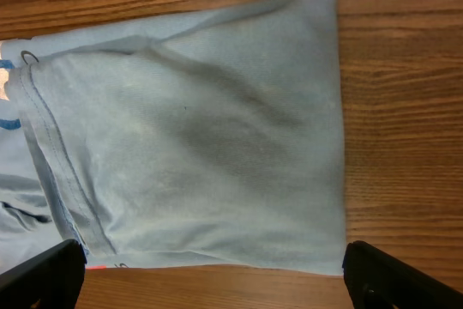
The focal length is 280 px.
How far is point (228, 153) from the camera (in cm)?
20.0
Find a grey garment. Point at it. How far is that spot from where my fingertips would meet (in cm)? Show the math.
Where the fingertips would meet: at (213, 255), depth ≈ 9.5 cm
Grey garment: at (183, 125), depth ≈ 19.6 cm
Forward = object depth − fingertip depth = 19.6 − 9.5 = 10.1 cm
Right of the fingertips ≈ -2.1 cm
Down from the fingertips ≈ -5.4 cm
Distance = √(forward² + right² + down²) = √(10.1² + (-2.1)² + (-5.4)²) = 11.6 cm
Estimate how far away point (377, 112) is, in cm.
16.6
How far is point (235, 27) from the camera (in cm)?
16.2
